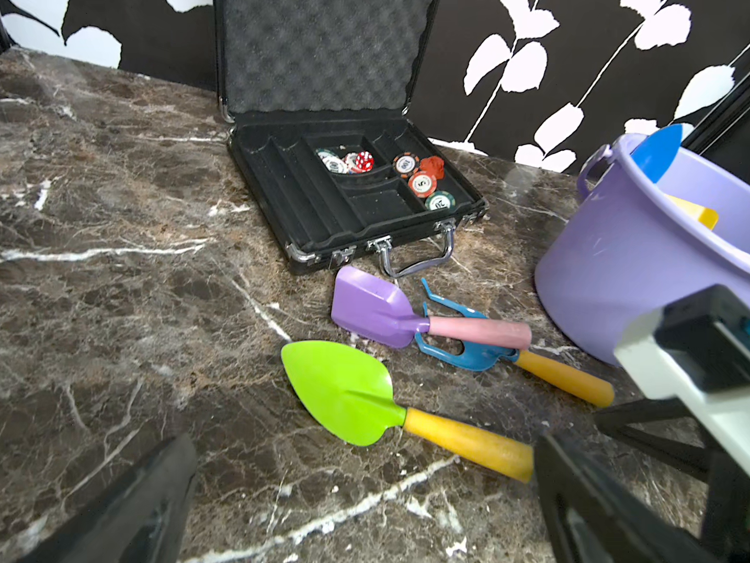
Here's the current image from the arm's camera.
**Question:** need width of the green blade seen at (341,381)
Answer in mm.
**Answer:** Just about 72 millimeters.

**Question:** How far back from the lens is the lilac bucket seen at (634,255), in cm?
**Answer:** Somewhere near 32.3 centimeters.

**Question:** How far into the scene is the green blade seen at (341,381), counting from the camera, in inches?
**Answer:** 11.3 inches.

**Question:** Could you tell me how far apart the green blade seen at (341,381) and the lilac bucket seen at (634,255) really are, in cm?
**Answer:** Best guess: 28.7 centimeters.

